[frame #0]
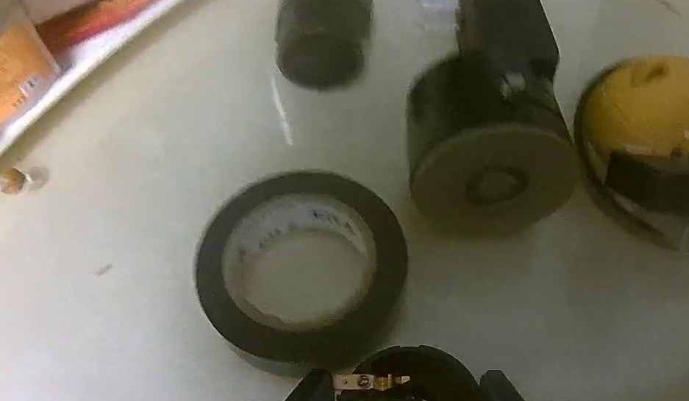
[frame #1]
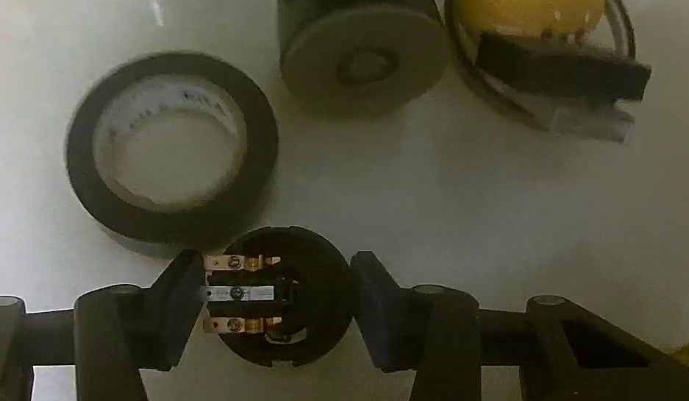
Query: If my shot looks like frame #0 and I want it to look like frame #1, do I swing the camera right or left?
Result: right
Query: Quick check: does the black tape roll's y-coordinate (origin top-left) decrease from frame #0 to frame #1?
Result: yes
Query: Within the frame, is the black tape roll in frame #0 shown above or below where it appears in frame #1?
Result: below
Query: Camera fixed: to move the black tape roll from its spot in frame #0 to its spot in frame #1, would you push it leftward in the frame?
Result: yes
